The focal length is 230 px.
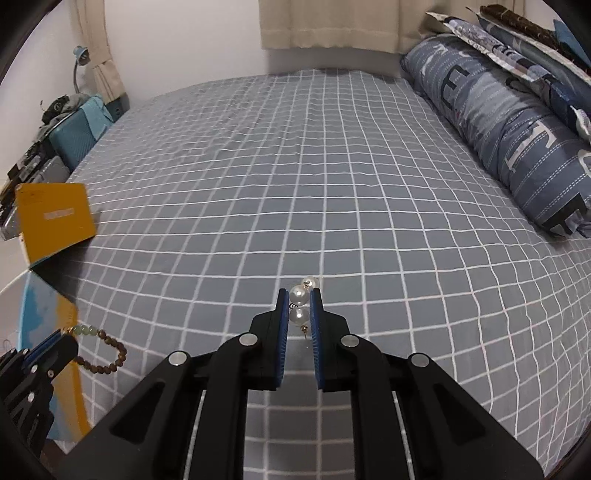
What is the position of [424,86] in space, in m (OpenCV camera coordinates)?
(0.450, -0.564, 0.603)

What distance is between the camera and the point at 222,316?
0.235m

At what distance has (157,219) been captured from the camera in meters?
0.350

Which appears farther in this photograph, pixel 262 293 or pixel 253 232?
pixel 253 232

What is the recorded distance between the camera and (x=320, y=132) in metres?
0.527

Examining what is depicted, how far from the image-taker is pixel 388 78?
0.740 metres

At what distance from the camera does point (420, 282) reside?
0.247 m

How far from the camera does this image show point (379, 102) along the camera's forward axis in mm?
630

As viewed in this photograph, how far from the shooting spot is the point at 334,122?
1.852 ft

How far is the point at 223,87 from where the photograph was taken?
0.766m

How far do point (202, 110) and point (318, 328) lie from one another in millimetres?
877

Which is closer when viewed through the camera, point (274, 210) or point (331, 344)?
point (331, 344)

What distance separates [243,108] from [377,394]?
81.3 cm

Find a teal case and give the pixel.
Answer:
[74, 137]

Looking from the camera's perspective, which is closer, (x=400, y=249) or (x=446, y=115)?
(x=400, y=249)

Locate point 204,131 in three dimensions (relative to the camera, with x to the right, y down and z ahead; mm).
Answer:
(-294, -327, 585)

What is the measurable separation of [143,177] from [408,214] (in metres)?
0.596

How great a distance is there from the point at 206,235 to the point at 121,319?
7.19 inches
